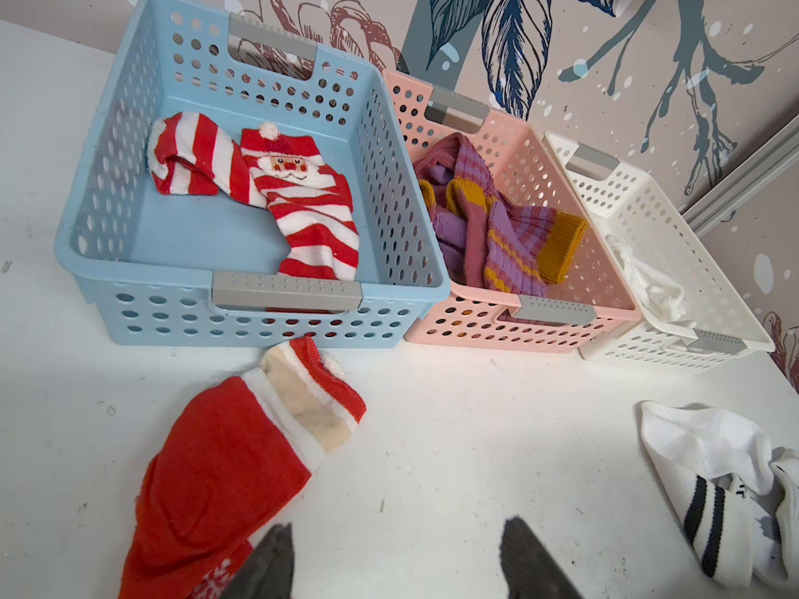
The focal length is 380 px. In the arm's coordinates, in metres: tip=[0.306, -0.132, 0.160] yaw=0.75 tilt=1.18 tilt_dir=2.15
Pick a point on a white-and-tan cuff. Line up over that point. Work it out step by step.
White-and-tan cuff: pixel (308, 400)
Going straight down, the gripper lands at: (285, 597)
Offset right in the image ≈ -0.004 m
Offset up in the image ≈ 0.103 m
Image right, in the arm's axes = (cos(yaw), sin(yaw)) = (cos(0.75), sin(0.75)) = (0.732, 0.682)
Image up, in the arm's axes = (-sin(yaw), cos(yaw)) = (-0.682, 0.732)
Move = offset right · image right + offset up · image up = -0.004 · (0.732, 0.682) + 0.103 · (-0.682, 0.732) = (-0.073, 0.073) m
Target = tip + move = (0.306, -0.132) + (-0.073, 0.073) = (0.233, -0.059) m
Distance to move = √((-0.073)² + 0.073²) = 0.103 m
Lined up before the move (within 0.02 m)? 0.103 ≥ 0.02, so no
